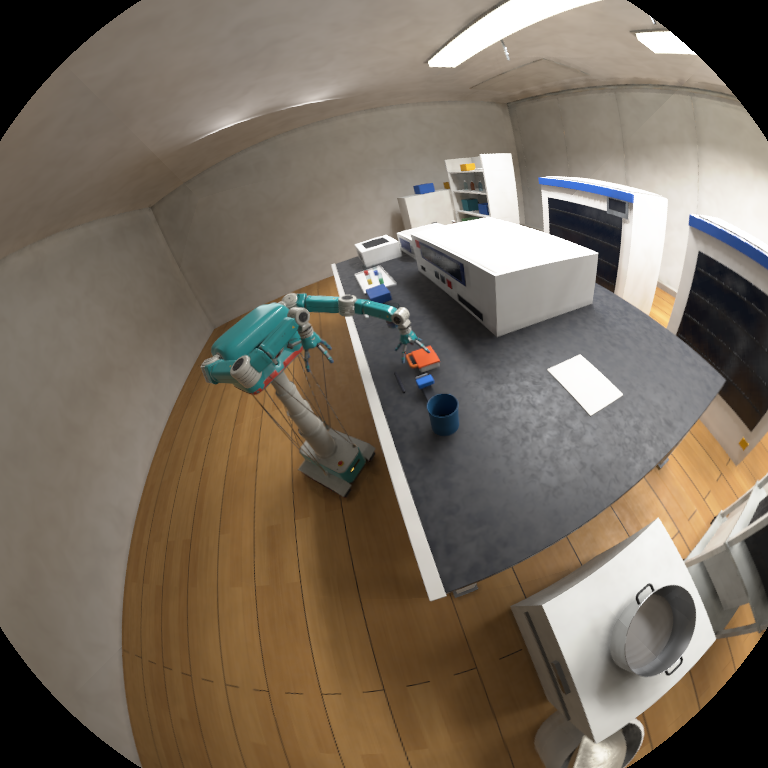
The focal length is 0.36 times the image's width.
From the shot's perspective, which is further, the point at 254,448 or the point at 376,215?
the point at 376,215

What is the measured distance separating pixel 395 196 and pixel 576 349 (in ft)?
17.391

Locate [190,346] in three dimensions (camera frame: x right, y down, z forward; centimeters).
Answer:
(-386.4, -74.9, 449.3)

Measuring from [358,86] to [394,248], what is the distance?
9.508 ft

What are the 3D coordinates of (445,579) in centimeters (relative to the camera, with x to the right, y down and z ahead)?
(18.2, 57.9, 65.4)

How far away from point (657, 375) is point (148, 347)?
5695mm

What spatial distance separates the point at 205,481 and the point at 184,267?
194.42 inches

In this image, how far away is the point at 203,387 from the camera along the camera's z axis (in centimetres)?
366.6

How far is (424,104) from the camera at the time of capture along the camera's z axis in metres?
3.501

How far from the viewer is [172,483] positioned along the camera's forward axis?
2.334m

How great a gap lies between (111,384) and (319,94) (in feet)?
15.966

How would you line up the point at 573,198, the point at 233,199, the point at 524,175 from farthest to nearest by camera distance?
the point at 524,175, the point at 233,199, the point at 573,198

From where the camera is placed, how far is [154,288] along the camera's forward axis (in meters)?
3.573

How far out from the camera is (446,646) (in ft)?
3.189

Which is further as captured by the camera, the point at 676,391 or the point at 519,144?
the point at 519,144

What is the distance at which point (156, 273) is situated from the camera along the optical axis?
12.002 ft

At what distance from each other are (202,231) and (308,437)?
214.53 inches

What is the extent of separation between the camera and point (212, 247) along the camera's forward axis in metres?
4.498

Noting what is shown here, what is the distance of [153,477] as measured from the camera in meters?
2.474

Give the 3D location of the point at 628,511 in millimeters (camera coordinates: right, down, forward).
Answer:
(1592, 830, 1137)

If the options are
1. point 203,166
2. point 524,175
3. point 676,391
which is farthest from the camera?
point 524,175

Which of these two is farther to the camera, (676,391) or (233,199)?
(233,199)

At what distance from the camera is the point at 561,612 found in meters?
0.539
